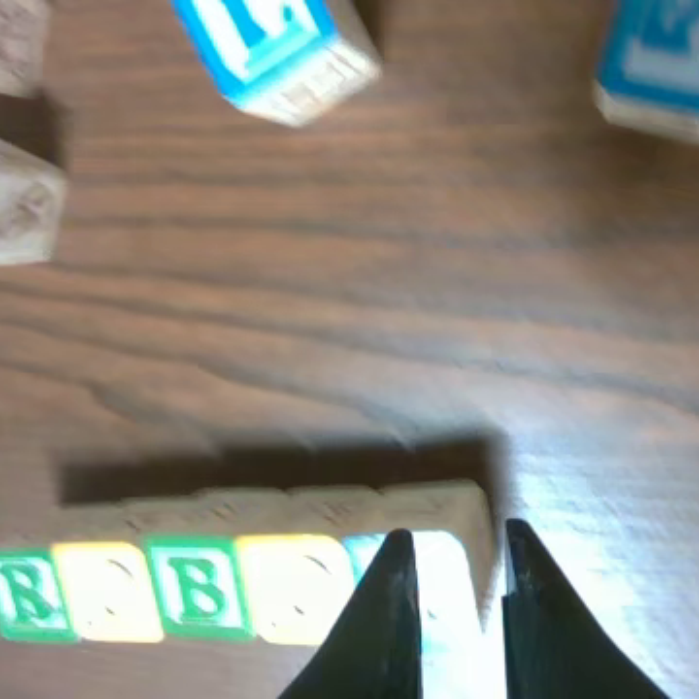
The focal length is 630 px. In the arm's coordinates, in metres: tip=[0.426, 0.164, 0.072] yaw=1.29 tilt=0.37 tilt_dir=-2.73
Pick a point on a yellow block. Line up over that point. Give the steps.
Yellow block: pixel (103, 569)
Where the gripper would land: (513, 433)
Offset right in the image ≈ -0.111 m
Offset up in the image ≈ -0.040 m
Image right, in the arm's axes = (cos(yaw), sin(yaw)) = (cos(1.29), sin(1.29)) = (0.277, 0.961)
Image up, in the arm's axes = (-sin(yaw), cos(yaw)) = (-0.961, 0.277)
Move = offset right × image right + offset up × image up = -0.111 × (0.277, 0.961) + (-0.040) × (-0.961, 0.277) = (0.008, -0.118) m
Goal = tip + move = (0.426, 0.164) + (0.008, -0.118) = (0.434, 0.046) m
Length of the move = √(0.008² + (-0.118)²) = 0.118 m
Lined up to begin with (within 0.02 m)? 0.118 ≥ 0.02, so no
